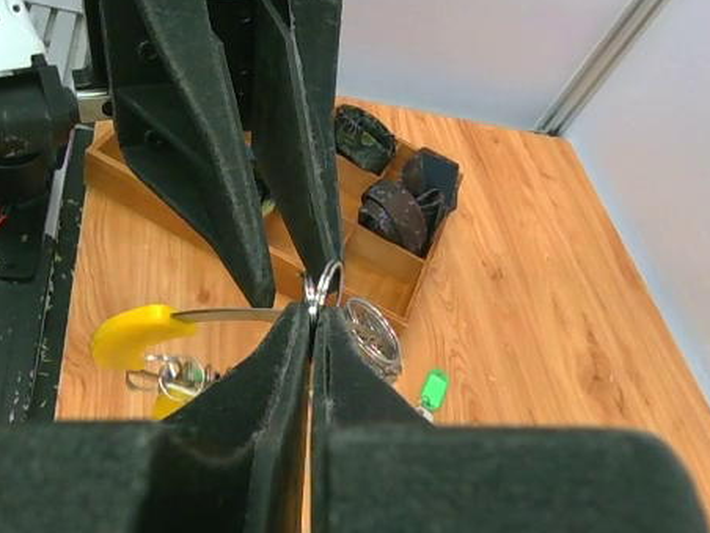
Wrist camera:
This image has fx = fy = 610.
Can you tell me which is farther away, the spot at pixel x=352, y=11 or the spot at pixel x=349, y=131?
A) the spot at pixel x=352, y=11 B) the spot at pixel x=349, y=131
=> A
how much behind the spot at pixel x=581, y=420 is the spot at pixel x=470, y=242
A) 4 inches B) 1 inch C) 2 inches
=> A
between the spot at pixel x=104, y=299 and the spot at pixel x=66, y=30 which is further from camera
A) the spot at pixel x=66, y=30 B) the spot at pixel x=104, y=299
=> A
